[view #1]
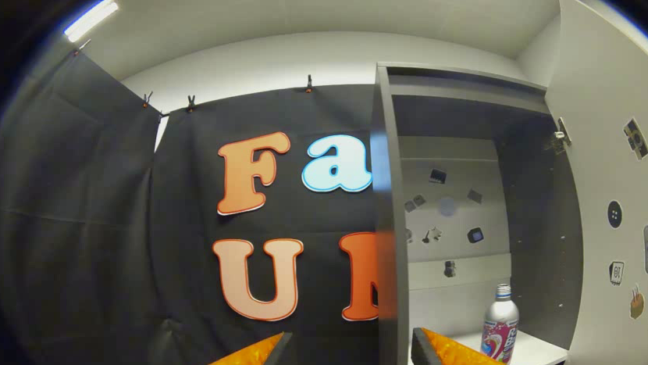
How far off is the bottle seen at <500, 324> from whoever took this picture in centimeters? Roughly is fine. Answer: 25 cm
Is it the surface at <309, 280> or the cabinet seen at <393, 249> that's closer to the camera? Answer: the cabinet seen at <393, 249>
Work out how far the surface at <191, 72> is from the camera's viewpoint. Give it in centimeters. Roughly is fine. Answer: 143 cm
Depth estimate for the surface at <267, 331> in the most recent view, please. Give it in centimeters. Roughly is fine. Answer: 63 cm
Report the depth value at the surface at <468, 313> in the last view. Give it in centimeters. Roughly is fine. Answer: 45 cm
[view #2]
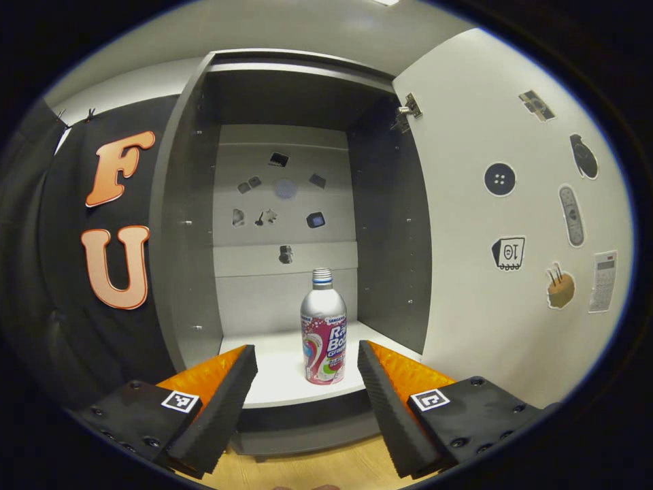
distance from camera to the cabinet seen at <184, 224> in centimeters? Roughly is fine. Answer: 24 cm
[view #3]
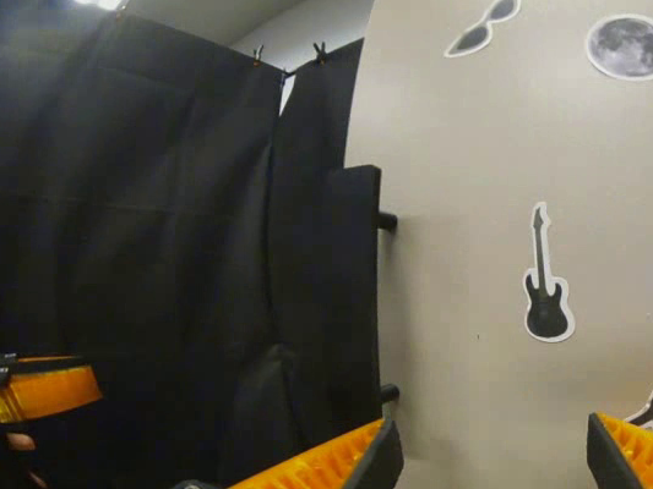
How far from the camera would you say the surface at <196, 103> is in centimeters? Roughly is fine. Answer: 85 cm
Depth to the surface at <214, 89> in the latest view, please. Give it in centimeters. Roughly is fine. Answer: 85 cm
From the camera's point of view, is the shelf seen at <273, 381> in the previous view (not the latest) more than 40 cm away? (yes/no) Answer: no
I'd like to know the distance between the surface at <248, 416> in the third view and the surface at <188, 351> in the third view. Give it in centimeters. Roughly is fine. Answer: 18 cm
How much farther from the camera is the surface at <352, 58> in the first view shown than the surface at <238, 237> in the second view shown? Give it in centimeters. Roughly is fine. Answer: 95 cm
